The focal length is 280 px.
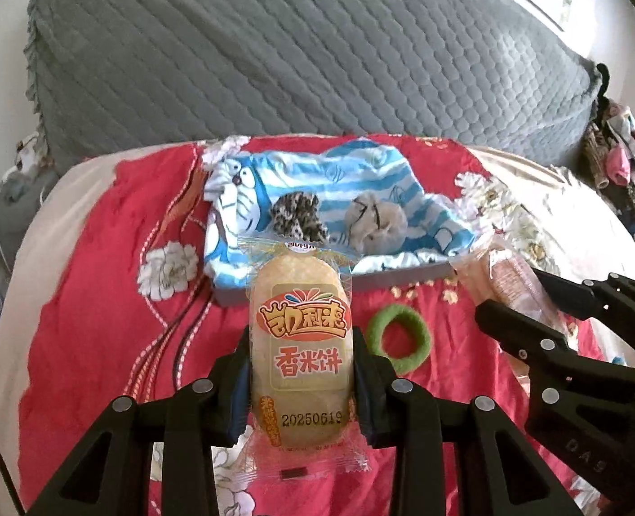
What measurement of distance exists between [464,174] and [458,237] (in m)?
0.266

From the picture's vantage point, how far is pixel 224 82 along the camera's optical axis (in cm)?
49.6

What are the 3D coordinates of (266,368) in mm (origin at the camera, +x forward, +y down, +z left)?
(89, 38, 17)

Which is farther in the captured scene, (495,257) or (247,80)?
(247,80)

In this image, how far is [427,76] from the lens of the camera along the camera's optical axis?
570 mm

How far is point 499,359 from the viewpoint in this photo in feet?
0.875

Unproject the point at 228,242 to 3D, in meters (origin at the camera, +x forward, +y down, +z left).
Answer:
(0.342, -0.019, 0.113)

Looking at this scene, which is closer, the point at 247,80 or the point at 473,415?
the point at 473,415

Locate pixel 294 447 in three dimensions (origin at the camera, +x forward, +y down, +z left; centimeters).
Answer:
(7.9, 6.4, 0.7)

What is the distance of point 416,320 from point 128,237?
390mm

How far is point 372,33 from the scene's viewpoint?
0.479 meters

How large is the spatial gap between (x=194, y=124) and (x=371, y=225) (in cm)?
47.7

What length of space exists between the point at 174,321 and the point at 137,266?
0.101 m

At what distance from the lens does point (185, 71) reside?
0.451 metres

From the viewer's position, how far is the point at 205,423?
0.210 ft

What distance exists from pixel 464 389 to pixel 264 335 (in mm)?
259

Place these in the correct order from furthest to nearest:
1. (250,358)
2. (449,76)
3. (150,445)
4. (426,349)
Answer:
(449,76) → (426,349) → (250,358) → (150,445)

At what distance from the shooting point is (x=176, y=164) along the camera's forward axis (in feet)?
1.445

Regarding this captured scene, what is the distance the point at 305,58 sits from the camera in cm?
50.0

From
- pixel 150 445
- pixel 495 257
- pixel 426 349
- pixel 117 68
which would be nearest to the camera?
pixel 150 445

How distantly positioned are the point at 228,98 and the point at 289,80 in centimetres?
14.2

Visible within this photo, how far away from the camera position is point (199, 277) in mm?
316

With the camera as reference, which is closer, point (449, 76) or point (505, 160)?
point (449, 76)
